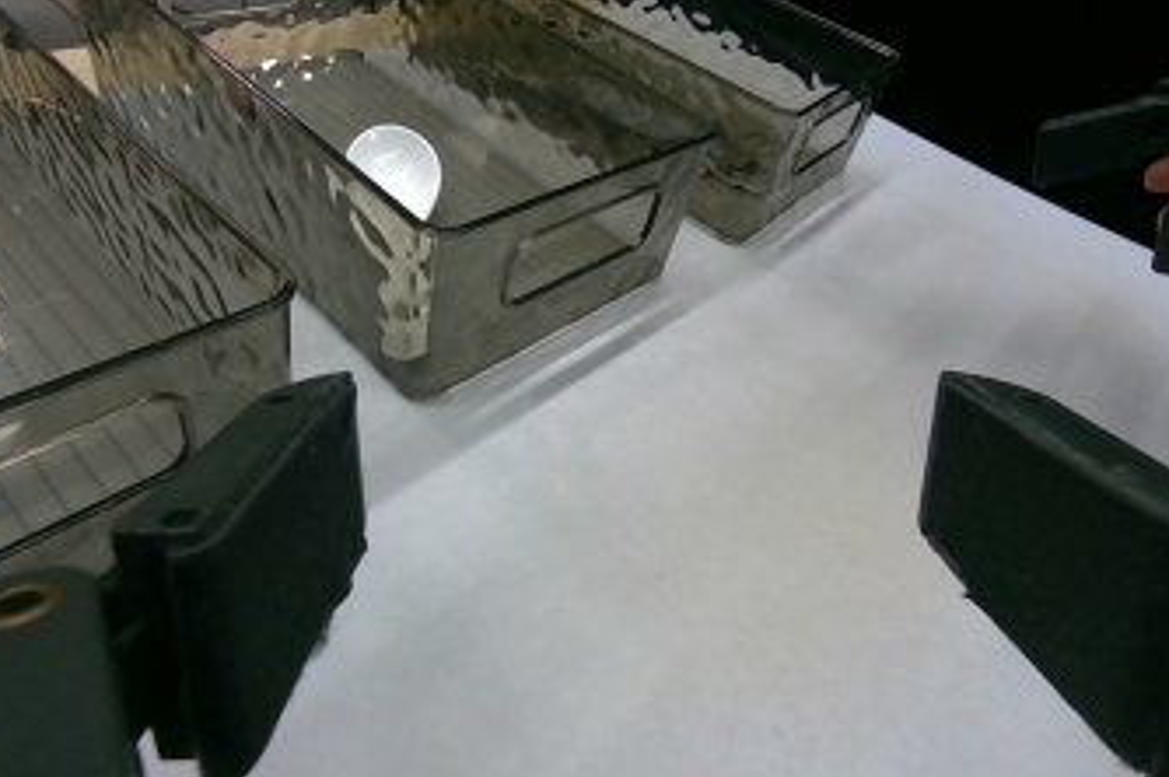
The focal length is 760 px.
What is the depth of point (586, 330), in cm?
32.4
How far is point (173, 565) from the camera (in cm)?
6.2
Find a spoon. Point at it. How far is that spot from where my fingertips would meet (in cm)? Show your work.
Where the fingertips would meet: at (648, 411), depth ≈ 11.4 cm
Spoon: at (390, 152), depth ≈ 34.9 cm
Forward = object depth - fingertip depth = 34.9 - 11.4 = 23.5 cm
Right of the fingertips ≈ -9.9 cm
Down from the fingertips ≈ -10.4 cm
Straight-line distance = sqrt(forward^2 + right^2 + down^2) = sqrt(23.5^2 + (-9.9)^2 + (-10.4)^2) = 27.5 cm
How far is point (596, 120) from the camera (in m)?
0.36
